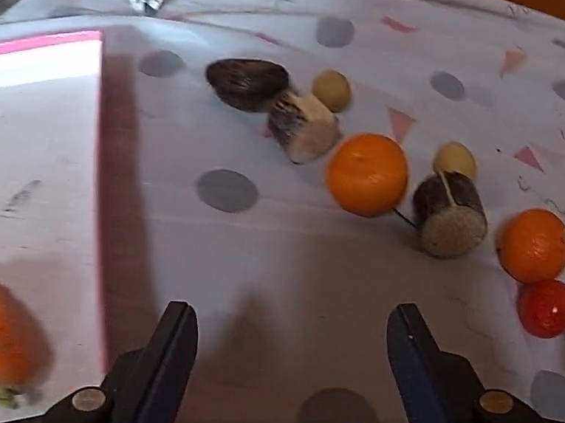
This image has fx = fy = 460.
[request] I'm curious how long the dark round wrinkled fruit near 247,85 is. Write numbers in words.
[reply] five centimetres
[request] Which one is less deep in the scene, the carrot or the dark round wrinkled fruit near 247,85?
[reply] the carrot
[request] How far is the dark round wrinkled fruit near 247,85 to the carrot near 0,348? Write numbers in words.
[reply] eighteen centimetres
